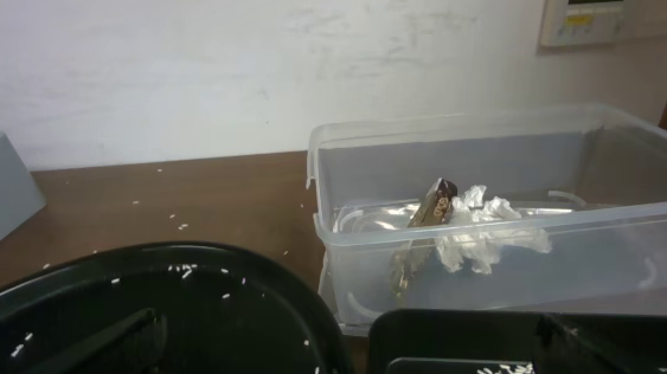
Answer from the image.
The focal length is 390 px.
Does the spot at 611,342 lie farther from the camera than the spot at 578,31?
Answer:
no
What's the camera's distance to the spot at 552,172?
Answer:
441mm
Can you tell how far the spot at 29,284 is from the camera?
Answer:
361mm
